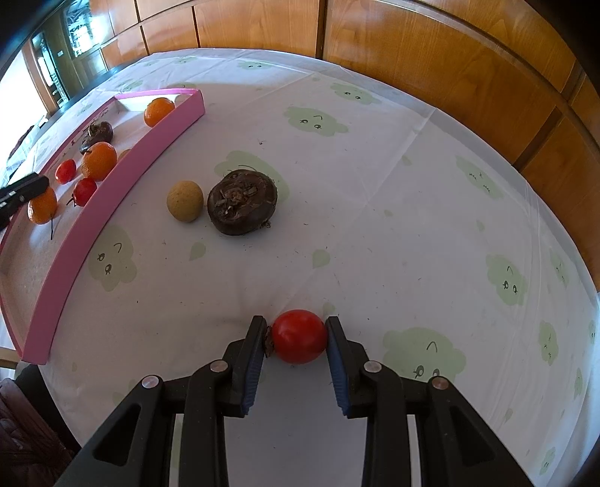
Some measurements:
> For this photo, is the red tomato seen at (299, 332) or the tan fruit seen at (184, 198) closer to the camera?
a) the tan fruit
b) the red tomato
b) the red tomato
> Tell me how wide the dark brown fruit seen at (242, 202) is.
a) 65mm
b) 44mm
b) 44mm
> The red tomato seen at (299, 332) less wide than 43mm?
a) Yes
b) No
a) Yes
